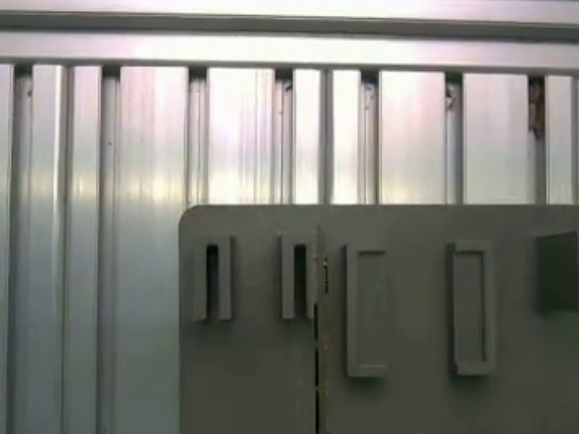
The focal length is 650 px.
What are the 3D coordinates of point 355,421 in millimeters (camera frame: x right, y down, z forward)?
(29, 91, 282)

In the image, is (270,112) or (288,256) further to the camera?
(270,112)

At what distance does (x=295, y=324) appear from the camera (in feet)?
0.933

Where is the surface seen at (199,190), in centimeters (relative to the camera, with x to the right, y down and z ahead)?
(-4.1, -1.2, 29.8)

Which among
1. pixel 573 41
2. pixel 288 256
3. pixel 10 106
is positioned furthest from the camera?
pixel 573 41

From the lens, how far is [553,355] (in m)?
0.290

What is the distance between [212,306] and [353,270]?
0.063 metres

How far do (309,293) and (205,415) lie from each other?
0.238 ft

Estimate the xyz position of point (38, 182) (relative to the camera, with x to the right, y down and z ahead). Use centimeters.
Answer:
(-11.5, -1.5, 29.4)

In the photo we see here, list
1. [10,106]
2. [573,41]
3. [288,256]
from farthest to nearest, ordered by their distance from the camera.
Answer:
[573,41]
[10,106]
[288,256]

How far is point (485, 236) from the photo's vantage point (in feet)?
0.960

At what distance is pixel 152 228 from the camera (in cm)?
29.4

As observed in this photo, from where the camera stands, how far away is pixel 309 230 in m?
0.288

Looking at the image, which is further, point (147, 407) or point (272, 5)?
point (272, 5)

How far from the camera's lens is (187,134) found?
0.301m

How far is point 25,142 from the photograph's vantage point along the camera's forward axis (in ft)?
0.979

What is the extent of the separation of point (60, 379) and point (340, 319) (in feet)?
0.423

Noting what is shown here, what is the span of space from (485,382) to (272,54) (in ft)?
0.587

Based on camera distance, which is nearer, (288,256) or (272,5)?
(288,256)

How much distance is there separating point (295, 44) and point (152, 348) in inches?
6.09

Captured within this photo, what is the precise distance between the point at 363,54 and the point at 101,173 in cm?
13.3

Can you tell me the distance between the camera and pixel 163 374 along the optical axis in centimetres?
28.7

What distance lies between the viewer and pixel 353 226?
0.950 ft
